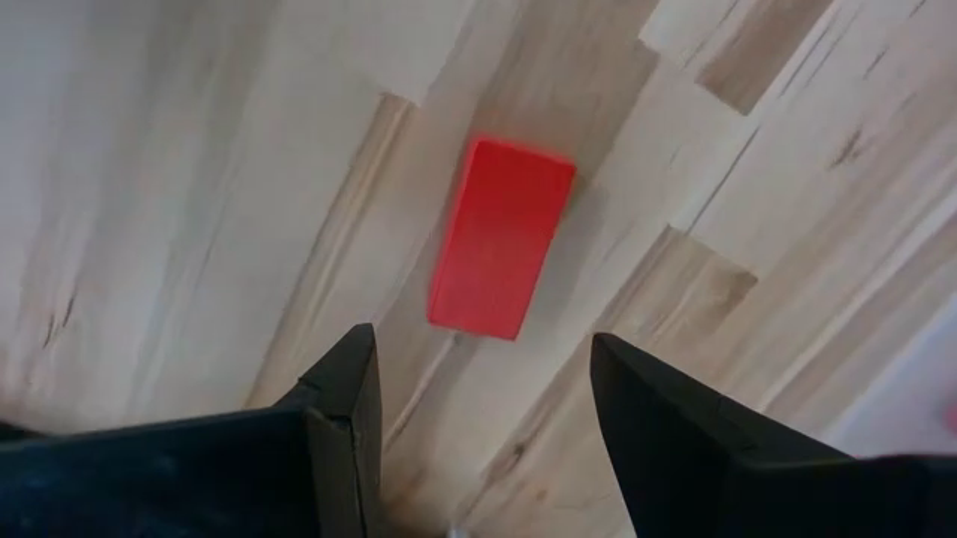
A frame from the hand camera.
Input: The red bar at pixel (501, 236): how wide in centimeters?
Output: 3.1 centimeters
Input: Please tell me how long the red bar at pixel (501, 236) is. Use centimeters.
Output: 6.2 centimeters
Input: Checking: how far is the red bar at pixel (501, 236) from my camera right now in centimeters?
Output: 14.6 centimeters
